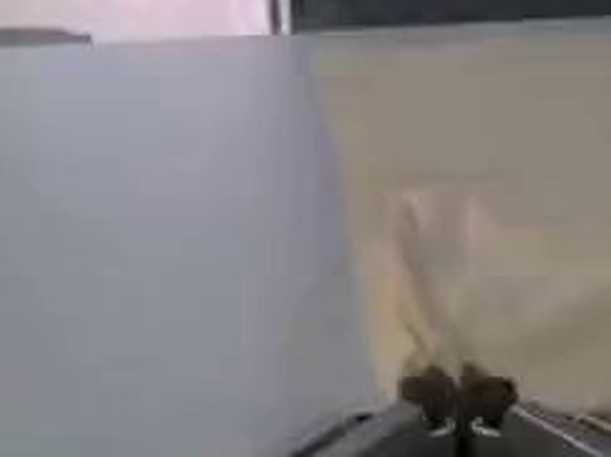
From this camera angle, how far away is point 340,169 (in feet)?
1.16

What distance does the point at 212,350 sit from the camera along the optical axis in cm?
25.8

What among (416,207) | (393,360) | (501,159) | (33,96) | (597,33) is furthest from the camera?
(597,33)

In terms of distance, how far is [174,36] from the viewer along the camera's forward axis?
158.7 cm

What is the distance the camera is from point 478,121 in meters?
0.39

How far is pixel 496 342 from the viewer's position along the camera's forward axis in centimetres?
25.1

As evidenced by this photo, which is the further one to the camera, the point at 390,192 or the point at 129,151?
the point at 129,151

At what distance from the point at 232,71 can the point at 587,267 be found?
0.24 meters

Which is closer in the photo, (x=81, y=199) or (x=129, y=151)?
(x=81, y=199)

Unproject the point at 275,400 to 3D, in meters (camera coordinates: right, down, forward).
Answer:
(-0.008, 0.048, 0.237)

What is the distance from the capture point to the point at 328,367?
24.7cm

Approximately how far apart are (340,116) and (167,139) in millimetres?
82

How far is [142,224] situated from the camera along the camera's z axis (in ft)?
1.06

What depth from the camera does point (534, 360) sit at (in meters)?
0.24

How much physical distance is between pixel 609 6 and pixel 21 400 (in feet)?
4.53

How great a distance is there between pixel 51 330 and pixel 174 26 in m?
1.38

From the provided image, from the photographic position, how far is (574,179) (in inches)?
13.19

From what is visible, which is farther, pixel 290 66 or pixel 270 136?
pixel 290 66

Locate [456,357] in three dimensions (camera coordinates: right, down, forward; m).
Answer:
(0.045, 0.038, 0.245)

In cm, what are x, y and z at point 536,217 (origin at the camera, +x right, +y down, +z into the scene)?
(8.9, -0.4, 31.1)

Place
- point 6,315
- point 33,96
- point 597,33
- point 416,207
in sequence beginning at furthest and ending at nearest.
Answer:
point 597,33
point 33,96
point 416,207
point 6,315

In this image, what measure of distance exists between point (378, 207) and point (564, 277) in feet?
0.26

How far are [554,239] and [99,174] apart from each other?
19.0cm
